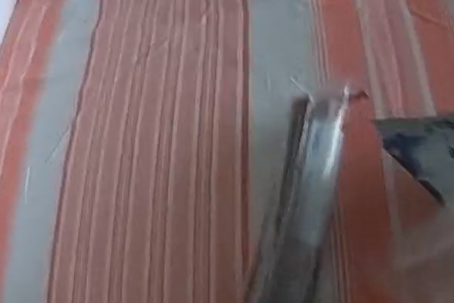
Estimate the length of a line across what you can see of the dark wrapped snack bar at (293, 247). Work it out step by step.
Real size ≈ 1.9 cm
Opposite edges: (260, 239), (323, 255)
Apparent size = √((323 - 260)² + (255 - 239)²) = 65 px
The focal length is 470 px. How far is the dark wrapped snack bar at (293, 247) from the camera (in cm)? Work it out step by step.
Distance = focal length × real size / apparent size = 470 × 1.9 / 65 = 13.7 cm
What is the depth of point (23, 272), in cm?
17.6
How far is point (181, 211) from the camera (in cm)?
15.7
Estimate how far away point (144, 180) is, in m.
0.17
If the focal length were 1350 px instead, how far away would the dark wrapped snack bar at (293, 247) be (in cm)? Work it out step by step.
Distance = focal length × real size / apparent size = 1350 × 1.9 / 65 = 39.5 cm
